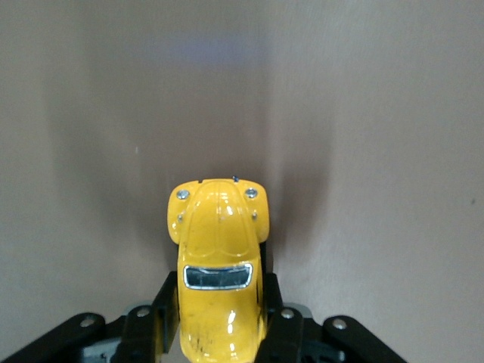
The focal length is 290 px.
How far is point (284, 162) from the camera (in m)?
0.141
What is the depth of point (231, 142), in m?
0.141
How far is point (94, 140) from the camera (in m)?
0.146
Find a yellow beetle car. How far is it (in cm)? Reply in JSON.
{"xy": [217, 215], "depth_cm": 13.0}
